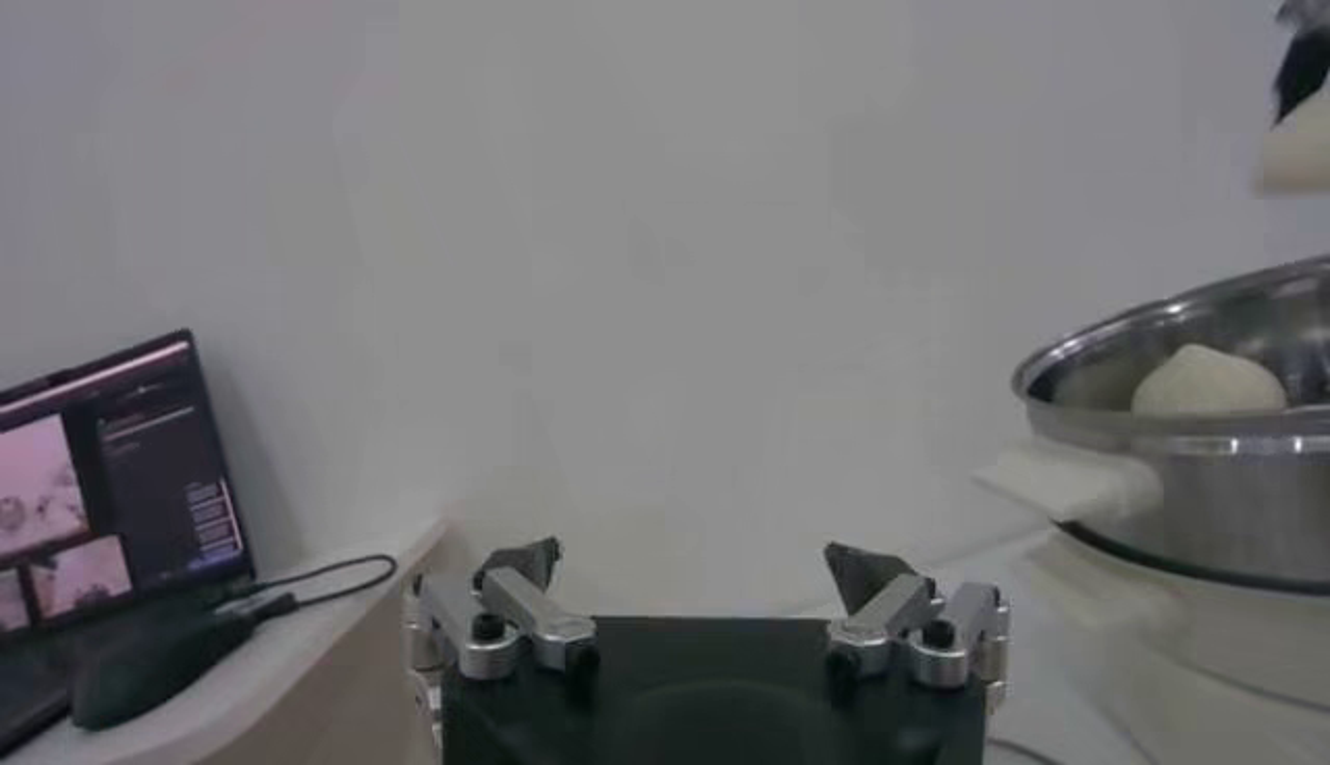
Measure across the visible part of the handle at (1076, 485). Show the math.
Actual size ≈ 8.1 cm
Endpoints: (988, 466), (1159, 503)
Apparent size = √((1159 - 988)² + (503 - 466)²) = 175 px
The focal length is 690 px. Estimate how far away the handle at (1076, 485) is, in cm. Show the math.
Depth = focal length · actual size / apparent size = 690 · 8.1 / 175 = 31.9 cm
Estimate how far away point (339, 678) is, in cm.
73.0
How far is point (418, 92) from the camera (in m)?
0.652
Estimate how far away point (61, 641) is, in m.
0.680
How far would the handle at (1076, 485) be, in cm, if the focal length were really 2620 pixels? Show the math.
Depth = focal length · actual size / apparent size = 2620 · 8.1 / 175 = 121.3 cm
